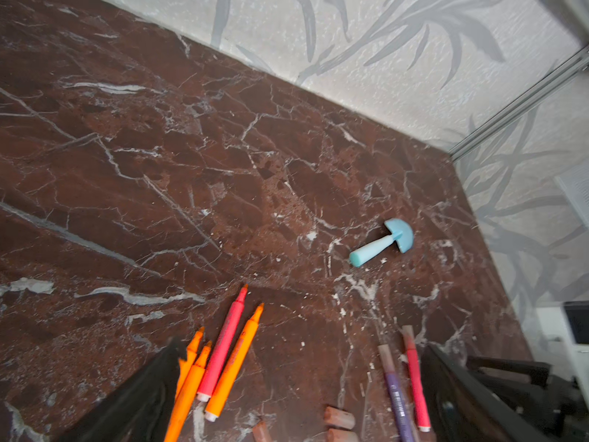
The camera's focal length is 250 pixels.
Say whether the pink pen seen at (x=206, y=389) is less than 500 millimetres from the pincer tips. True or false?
true

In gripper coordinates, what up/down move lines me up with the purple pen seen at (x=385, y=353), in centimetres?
down by 25.5 centimetres

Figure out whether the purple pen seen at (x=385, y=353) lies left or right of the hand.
right

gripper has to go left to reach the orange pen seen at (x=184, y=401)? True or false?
true

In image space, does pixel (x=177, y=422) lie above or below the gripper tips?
below

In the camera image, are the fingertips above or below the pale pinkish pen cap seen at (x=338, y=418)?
above

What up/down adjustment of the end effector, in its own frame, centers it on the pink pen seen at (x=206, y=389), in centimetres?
down by 17.5 centimetres

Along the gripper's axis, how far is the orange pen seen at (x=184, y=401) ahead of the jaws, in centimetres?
about 8.5 centimetres

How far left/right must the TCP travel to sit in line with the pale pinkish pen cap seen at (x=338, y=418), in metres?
right by 0.051 metres

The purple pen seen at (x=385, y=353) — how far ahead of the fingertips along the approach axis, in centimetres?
about 19.2 centimetres

